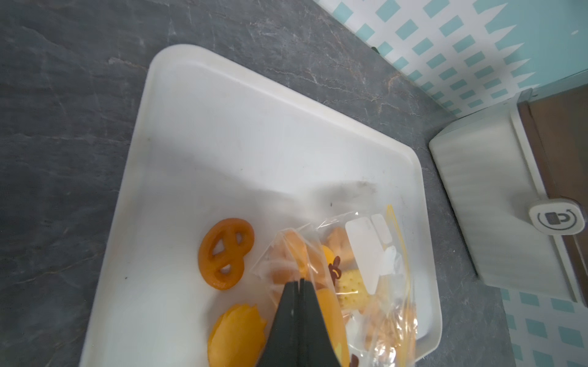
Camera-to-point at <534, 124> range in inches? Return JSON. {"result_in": 11.7}
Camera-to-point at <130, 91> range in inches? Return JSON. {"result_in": 5.6}
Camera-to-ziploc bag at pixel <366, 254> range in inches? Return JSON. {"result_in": 7.6}
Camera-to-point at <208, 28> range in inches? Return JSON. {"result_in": 7.4}
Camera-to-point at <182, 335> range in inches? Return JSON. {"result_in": 5.1}
